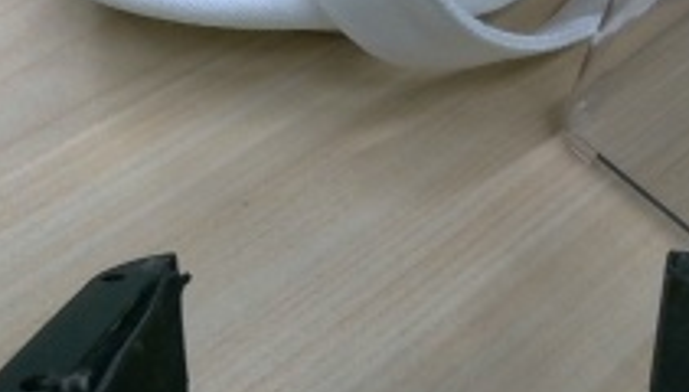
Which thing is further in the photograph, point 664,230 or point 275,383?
point 664,230

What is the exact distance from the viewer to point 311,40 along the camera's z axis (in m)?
0.182

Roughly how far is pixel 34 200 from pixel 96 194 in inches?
0.51

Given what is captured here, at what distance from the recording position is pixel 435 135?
165 millimetres

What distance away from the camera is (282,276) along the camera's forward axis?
0.143m

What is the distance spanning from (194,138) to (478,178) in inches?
2.54

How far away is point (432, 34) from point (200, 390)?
80 millimetres

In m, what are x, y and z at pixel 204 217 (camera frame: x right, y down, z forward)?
(-0.030, 0.005, 0.151)

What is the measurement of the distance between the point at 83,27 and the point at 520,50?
4.31 inches

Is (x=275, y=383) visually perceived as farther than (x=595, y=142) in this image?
No

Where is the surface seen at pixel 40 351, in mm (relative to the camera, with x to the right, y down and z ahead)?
(-31, 16, 72)

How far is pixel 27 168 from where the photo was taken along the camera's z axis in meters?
0.158

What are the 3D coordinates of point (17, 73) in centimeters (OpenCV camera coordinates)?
(-7.8, -2.9, 17.4)

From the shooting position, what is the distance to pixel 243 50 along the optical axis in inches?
7.06

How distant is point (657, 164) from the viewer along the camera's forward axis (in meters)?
0.160

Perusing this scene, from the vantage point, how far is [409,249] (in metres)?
0.147

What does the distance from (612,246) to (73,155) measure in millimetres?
119

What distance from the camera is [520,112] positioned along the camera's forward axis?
170 mm

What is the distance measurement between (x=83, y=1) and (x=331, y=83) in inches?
2.74

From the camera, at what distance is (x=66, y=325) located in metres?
0.076
